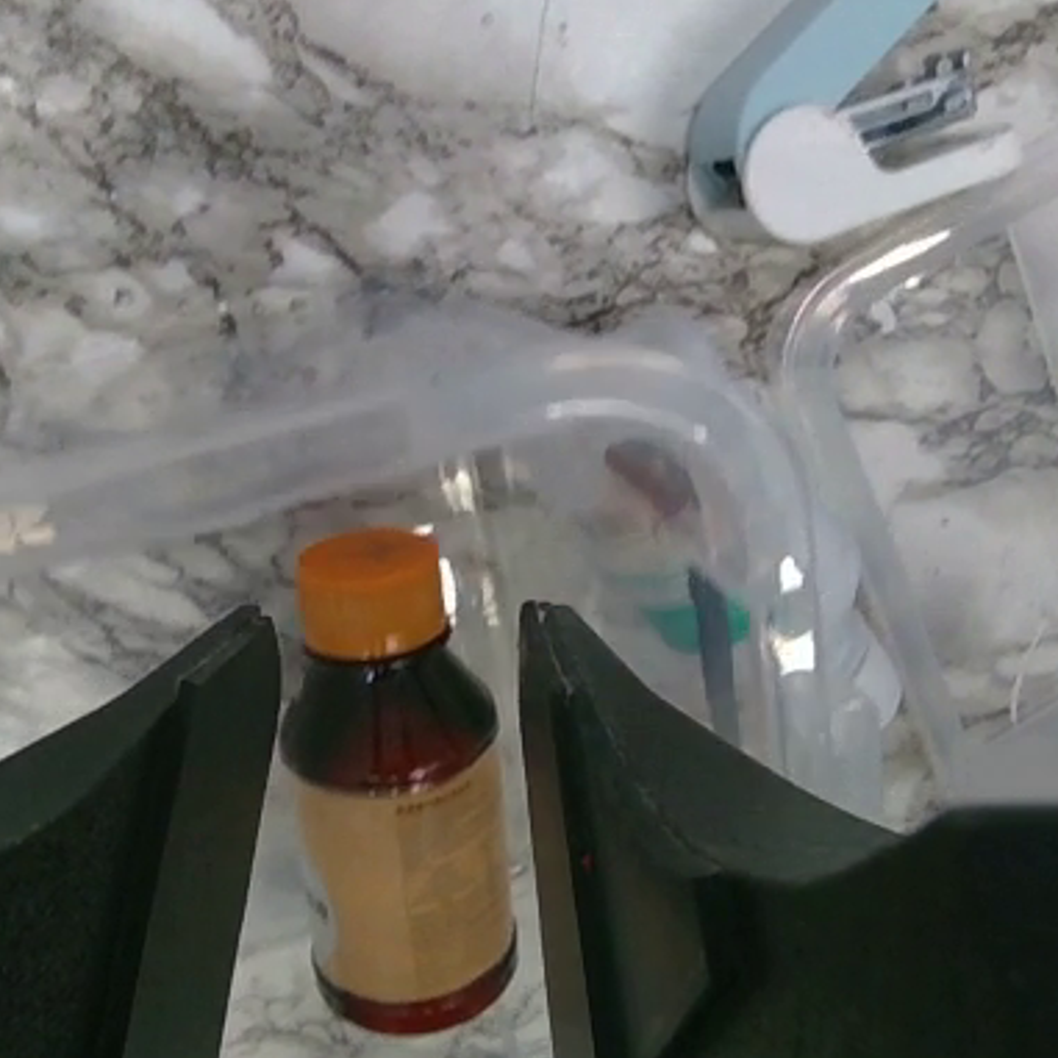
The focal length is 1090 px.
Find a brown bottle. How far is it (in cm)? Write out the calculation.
Position in the image: (390, 826)
Edge pixels: (368, 528), (415, 1034)
Size in the image = √((415 - 368)² + (1034 - 528)²) = 508 px
Actual size ≈ 10.2 cm
Distance from the camera = focal length · actual size / size in the image = 1090 · 10.2 / 508 = 21.9 cm
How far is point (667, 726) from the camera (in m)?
0.098
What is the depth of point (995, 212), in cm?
24.7
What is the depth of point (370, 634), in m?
0.202
